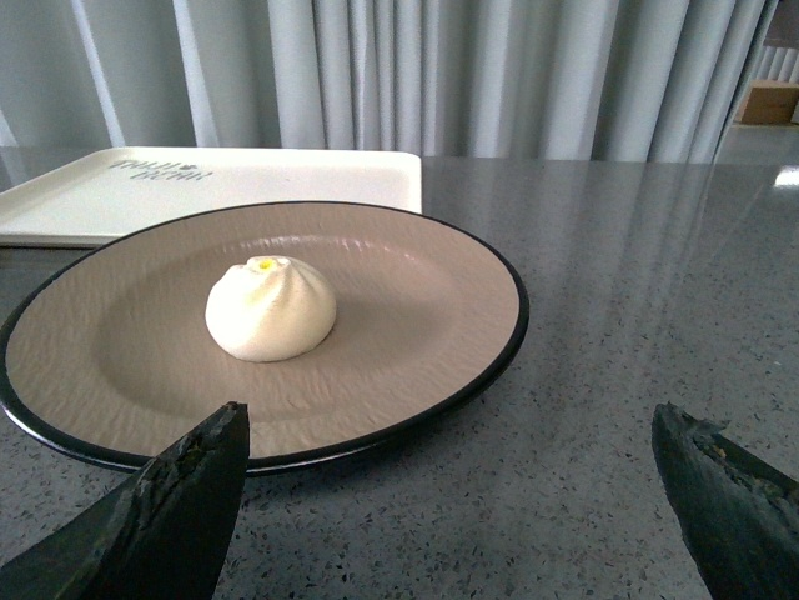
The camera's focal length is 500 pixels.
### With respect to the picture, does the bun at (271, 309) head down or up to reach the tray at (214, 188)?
Up

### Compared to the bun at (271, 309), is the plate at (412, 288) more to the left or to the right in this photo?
Right

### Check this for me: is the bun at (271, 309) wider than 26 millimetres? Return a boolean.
True

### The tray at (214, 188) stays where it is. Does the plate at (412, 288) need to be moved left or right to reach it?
Left

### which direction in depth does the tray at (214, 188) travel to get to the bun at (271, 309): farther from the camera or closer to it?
Closer

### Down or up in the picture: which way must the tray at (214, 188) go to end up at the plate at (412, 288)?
Down

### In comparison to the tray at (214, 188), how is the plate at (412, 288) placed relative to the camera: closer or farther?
Closer

